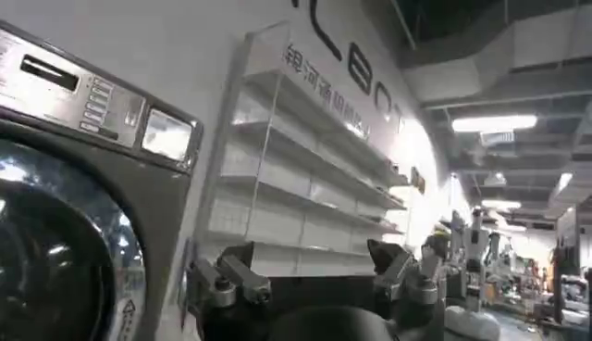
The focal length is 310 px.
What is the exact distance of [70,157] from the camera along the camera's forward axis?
0.513m

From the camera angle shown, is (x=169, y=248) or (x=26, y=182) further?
(x=169, y=248)

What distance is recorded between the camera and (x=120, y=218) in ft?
1.975

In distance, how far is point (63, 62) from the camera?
49.8cm

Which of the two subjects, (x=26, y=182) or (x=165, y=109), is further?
(x=165, y=109)

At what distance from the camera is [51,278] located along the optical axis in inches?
21.86

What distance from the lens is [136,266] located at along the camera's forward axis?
2.082 feet

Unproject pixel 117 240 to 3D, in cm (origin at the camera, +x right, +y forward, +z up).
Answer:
(-36.0, 60.3, -12.6)

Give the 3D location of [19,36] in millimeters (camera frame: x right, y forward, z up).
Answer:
(-418, 454, 208)

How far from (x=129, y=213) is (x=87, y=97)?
0.229m

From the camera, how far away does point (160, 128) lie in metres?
0.658

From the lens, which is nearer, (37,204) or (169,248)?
(37,204)

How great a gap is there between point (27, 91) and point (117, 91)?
138 mm

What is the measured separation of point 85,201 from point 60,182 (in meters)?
0.053

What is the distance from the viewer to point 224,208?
1.816 meters

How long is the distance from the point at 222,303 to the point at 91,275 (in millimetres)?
626

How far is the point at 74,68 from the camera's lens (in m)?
0.511

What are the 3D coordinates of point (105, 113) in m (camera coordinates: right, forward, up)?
(-0.354, 0.555, 0.115)

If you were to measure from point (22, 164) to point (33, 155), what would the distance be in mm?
20

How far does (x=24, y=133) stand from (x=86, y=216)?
0.168 m

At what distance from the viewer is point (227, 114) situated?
76.93 inches
